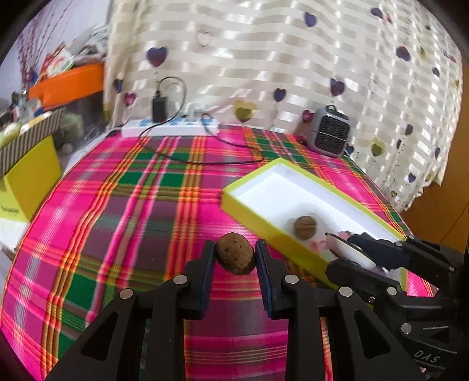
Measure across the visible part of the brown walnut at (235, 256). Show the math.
Physical size ≈ 2.8 cm
Endpoints: (233, 232), (237, 275)
Size in pixels = √((237 - 233)² + (275 - 232)²) = 43 px
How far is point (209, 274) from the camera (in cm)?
8.8
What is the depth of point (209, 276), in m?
0.087
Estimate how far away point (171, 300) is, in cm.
6.4
